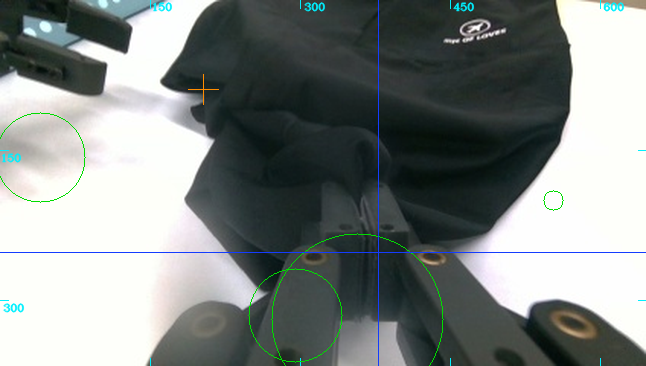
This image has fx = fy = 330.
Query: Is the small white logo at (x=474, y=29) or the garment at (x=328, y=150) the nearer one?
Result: the garment
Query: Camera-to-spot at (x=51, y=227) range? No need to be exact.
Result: around 8 inches
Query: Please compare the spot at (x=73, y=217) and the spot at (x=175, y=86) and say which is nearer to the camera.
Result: the spot at (x=73, y=217)
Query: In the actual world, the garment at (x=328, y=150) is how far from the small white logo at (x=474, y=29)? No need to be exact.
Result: around 8 inches
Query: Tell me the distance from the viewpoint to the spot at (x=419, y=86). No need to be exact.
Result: around 9 inches
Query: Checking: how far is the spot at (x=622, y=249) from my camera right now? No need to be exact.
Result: around 6 inches
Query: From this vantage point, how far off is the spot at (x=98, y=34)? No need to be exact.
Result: around 9 inches
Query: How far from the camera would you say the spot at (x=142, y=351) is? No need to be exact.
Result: around 6 inches
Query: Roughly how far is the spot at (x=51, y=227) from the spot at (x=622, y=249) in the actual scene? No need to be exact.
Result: around 12 inches
